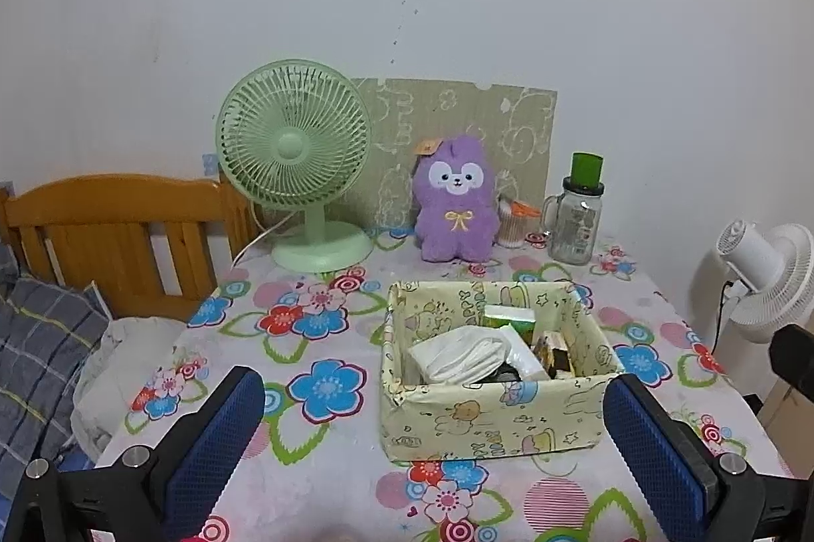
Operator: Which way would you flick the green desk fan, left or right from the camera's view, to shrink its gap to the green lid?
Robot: Right.
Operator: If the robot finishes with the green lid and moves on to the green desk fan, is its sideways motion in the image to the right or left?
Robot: Left.
